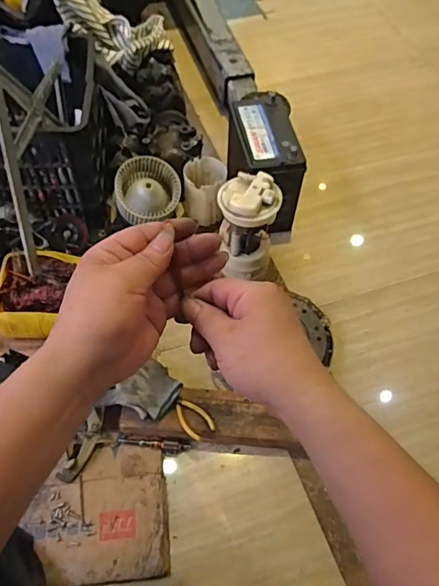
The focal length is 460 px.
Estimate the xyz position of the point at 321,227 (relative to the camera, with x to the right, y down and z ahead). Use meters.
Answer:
(0.254, -0.156, 1.195)

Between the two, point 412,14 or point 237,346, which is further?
point 412,14

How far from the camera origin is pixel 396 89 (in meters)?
1.552

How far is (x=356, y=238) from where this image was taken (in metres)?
1.149

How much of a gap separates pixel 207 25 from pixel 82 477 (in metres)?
1.322

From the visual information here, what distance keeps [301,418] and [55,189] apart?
93.0cm

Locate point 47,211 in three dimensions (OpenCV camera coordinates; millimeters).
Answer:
(-401, -184, 1101)

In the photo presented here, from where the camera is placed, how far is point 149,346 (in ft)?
1.133

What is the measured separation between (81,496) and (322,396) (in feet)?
2.103

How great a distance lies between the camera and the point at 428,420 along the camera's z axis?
88.5cm

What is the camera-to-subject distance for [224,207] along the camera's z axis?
90.1cm

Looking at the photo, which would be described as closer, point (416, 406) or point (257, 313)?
point (257, 313)

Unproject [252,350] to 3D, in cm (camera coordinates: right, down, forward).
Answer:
(2.1, 3.9, 30.4)

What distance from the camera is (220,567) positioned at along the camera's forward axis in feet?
2.352

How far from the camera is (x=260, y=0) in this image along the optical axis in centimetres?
180.2

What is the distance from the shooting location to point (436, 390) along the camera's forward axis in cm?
92.3

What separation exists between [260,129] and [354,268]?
1.233 ft

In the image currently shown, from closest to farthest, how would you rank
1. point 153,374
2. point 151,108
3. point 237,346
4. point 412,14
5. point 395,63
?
point 237,346
point 153,374
point 151,108
point 395,63
point 412,14

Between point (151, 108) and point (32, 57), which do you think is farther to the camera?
point (151, 108)

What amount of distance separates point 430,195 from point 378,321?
0.422 metres

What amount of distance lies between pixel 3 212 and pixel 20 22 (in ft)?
1.631

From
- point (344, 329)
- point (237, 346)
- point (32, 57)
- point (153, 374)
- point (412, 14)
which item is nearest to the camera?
point (237, 346)

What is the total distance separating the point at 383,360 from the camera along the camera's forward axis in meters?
0.967
